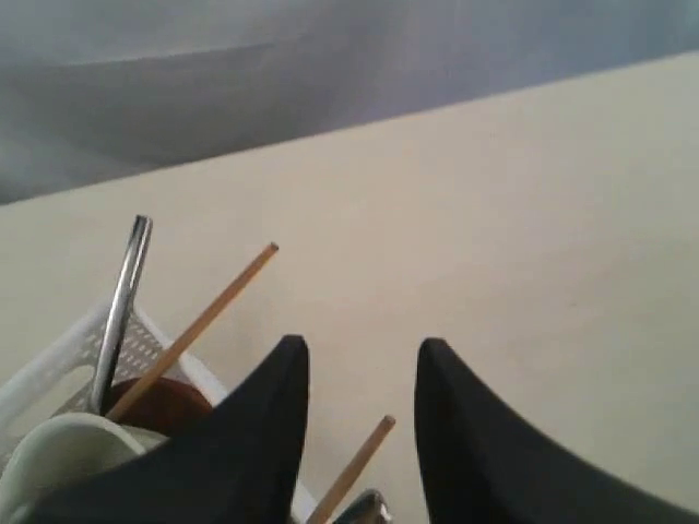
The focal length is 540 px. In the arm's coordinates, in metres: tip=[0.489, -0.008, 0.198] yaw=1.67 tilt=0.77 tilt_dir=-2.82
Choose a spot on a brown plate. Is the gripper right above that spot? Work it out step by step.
Brown plate: at (165, 399)
Spot straight below the gripper: (419, 434)
Gap right in the image ~ -0.126 m
Gap up in the image ~ 0.014 m
Image right, in the arm's axes = (cos(yaw), sin(yaw)) = (cos(1.67), sin(1.67)) = (-0.099, 0.995)
Image up, in the arm's axes = (-sin(yaw), cos(yaw)) = (-0.995, -0.099)
Move = gap right * image right + gap up * image up = -0.126 * (-0.099, 0.995) + 0.014 * (-0.995, -0.099) = (-0.001, -0.127) m
Goal = tip + move = (0.489, -0.008) + (-0.001, -0.127) = (0.488, -0.135) m
Distance to move = sqrt((-0.001)**2 + (-0.127)**2) = 0.127 m
Lined up (within 0.02 m)? 0.127 >= 0.02, so no
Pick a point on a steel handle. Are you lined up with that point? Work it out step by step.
Steel handle: at (121, 300)
Spot straight below the gripper: (419, 434)
Gap right in the image ~ -0.148 m
Gap up in the image ~ 0.062 m
Image right, in the arm's axes = (cos(yaw), sin(yaw)) = (cos(1.67), sin(1.67)) = (-0.099, 0.995)
Image up, in the arm's axes = (-sin(yaw), cos(yaw)) = (-0.995, -0.099)
Move = gap right * image right + gap up * image up = -0.148 * (-0.099, 0.995) + 0.062 * (-0.995, -0.099) = (-0.047, -0.153) m
Goal = tip + move = (0.489, -0.008) + (-0.047, -0.153) = (0.442, -0.161) m
Distance to move = sqrt((-0.047)**2 + (-0.153)**2) = 0.160 m
Lined up (within 0.02 m)? 0.160 >= 0.02, so no
